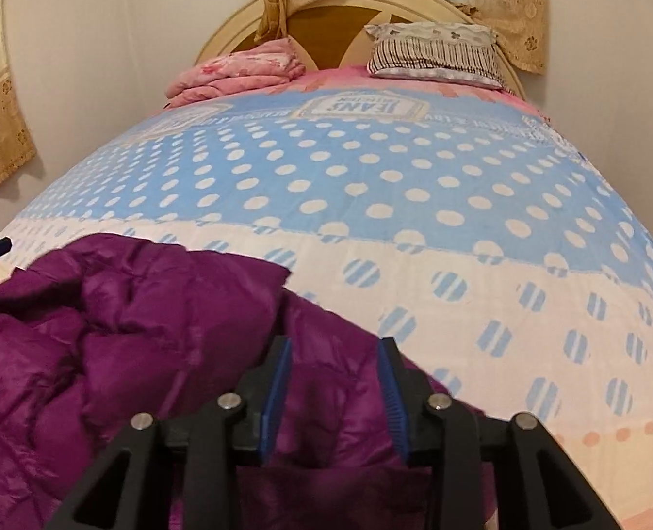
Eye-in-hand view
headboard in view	YES.
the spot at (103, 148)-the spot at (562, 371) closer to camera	spot at (562, 371)
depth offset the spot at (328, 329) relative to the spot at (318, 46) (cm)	-101.9
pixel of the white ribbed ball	White ribbed ball not visible.
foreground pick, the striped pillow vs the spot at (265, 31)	striped pillow
